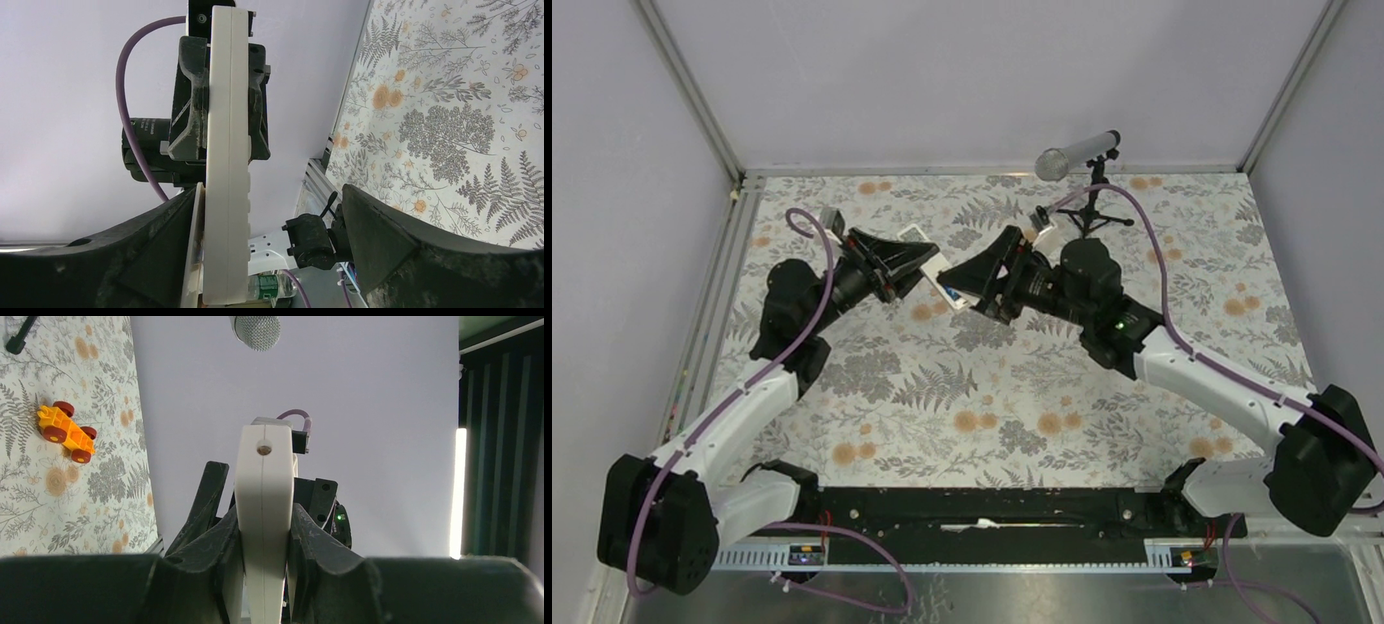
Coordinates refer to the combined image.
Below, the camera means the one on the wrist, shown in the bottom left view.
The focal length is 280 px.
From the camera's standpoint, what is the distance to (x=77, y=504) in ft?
1.534

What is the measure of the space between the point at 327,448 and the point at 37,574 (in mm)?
832

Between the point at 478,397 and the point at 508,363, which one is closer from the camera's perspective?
the point at 508,363

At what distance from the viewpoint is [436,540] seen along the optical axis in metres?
0.895

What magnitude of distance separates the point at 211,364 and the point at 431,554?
36.10 inches

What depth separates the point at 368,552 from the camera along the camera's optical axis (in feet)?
2.940

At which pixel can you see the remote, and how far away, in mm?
(265, 502), 96 mm

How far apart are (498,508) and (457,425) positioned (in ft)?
5.424

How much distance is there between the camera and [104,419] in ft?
1.878

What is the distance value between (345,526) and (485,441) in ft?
7.746

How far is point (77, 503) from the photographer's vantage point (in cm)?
46.8

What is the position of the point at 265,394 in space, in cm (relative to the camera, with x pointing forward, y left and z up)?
(80.8, 2.6, 22.9)

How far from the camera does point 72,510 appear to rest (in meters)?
0.457

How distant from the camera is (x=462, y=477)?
230.7cm

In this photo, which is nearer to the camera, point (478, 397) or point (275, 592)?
point (275, 592)

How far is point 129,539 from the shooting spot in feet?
2.119

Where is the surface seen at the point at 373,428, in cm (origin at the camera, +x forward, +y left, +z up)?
(83.3, -30.2, 13.2)

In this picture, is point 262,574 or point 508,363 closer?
point 262,574
